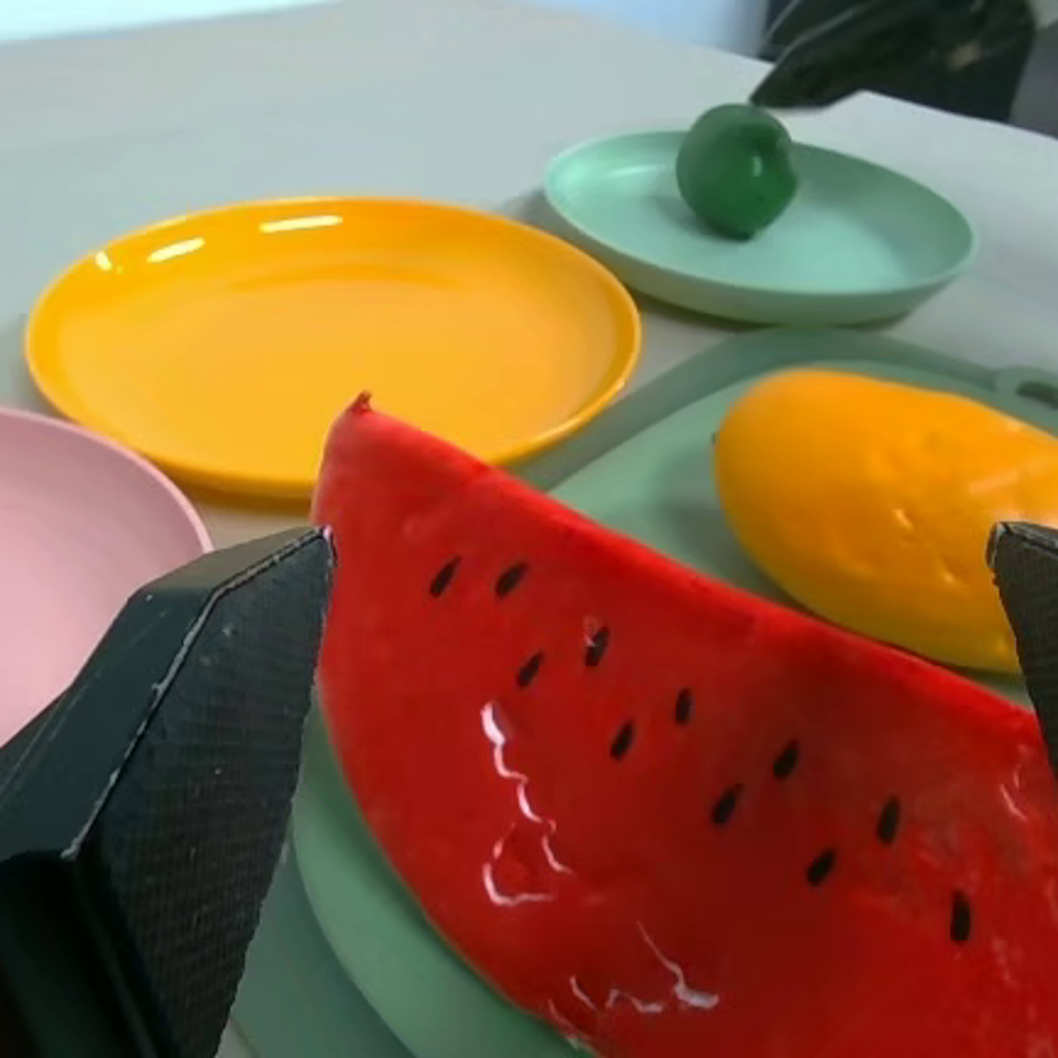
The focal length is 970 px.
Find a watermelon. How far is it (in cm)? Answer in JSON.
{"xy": [701, 819], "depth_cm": 13.2}
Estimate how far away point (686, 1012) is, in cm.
13.2
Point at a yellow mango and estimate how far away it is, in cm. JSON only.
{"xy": [863, 488], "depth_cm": 22.0}
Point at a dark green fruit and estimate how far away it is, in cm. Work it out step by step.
Pixel: (733, 162)
Opposite edges: (695, 126), (782, 212)
Apparent span = √((782 − 695)² + (212 − 126)²) = 122 px
Real span ≈ 5.5 cm
Depth = focal length × real span / apparent span = 970 × 5.5 / 122 = 43.7 cm
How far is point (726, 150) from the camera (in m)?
0.424
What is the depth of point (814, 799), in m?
0.121
